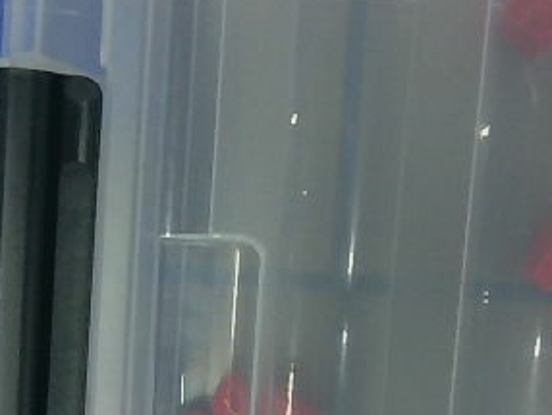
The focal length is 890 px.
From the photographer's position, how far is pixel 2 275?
0.947ft

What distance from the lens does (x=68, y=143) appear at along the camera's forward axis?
29.5 cm

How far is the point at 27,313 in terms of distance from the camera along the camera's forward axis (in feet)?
0.953

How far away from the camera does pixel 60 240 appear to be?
297mm

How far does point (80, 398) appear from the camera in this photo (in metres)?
0.303
